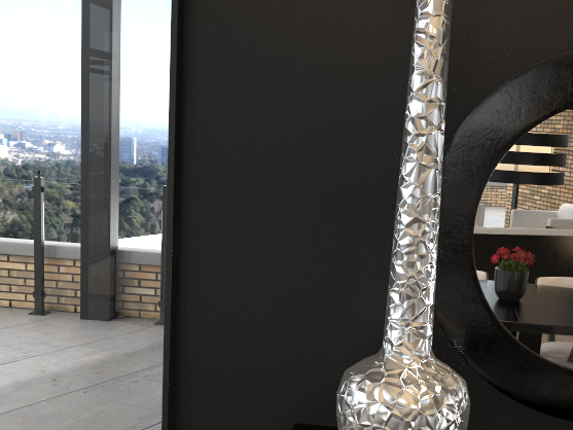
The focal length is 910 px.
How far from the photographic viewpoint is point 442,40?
7.10 ft

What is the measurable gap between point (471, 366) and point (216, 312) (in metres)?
0.78

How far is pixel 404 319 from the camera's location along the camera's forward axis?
2218mm

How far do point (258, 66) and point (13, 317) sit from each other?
1.08 m

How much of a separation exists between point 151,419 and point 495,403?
106 centimetres

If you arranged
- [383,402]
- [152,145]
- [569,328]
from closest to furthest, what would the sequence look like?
[383,402]
[569,328]
[152,145]

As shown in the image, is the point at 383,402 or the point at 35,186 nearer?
the point at 383,402

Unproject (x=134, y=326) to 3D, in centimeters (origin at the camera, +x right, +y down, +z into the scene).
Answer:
(-46, 34, 279)

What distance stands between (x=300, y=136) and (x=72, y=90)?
0.69 meters

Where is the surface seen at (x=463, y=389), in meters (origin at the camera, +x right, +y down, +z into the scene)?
(0.44, 0.43, 2.22)

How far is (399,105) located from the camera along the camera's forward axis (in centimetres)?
259

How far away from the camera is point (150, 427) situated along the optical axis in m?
2.81

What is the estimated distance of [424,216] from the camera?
219 centimetres

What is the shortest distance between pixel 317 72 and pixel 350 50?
4.3 inches

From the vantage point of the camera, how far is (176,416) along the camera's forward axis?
2.80 metres

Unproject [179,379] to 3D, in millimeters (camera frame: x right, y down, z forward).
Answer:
(-330, 506, 2787)

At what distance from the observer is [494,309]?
8.47ft

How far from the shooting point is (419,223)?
7.20 ft

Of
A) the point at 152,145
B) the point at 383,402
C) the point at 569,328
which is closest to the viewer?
the point at 383,402

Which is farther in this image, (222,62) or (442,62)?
(222,62)

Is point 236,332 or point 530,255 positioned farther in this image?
point 236,332

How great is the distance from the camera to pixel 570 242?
253 cm

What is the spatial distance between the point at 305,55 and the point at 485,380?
107cm
